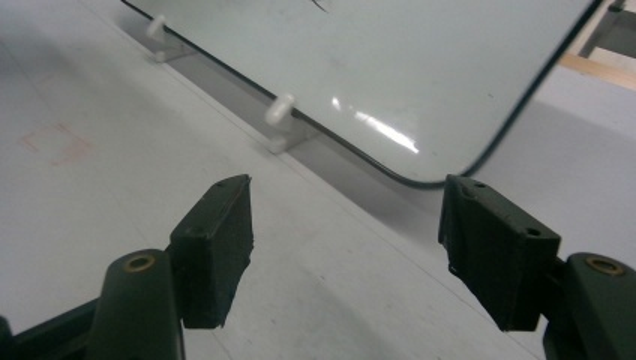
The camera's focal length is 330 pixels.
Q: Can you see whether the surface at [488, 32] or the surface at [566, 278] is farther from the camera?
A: surface at [488, 32]
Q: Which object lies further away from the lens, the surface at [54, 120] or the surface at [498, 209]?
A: surface at [54, 120]
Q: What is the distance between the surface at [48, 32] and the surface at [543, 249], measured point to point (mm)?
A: 449
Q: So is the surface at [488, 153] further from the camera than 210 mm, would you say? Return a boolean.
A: False
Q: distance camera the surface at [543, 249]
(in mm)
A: 69
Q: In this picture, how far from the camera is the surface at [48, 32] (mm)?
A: 332
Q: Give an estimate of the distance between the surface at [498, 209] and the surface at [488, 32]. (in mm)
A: 122
